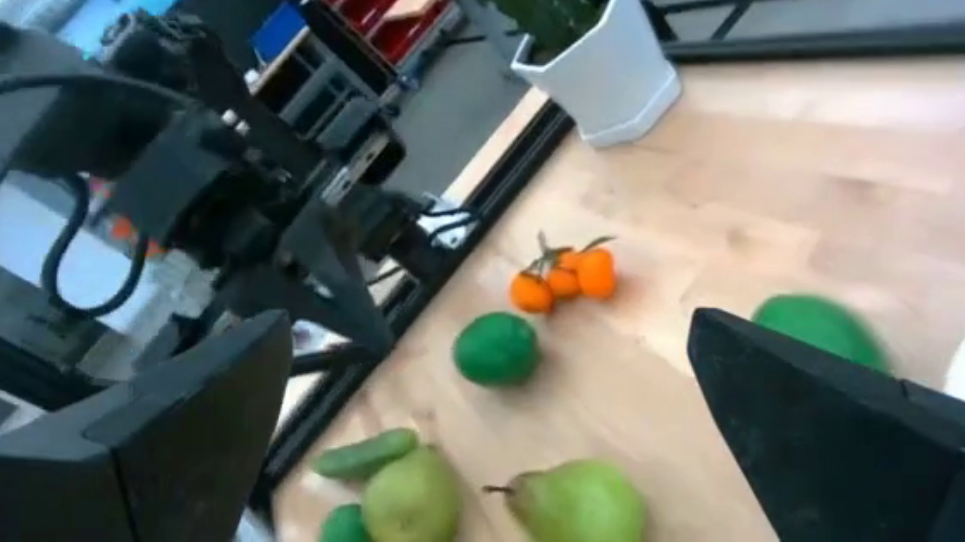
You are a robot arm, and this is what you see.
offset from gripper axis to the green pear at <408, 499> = left: 1.3 inches, down: 11.7 inches
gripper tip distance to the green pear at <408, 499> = 15.2 inches
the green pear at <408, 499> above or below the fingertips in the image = below
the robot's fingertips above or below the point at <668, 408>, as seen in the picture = above
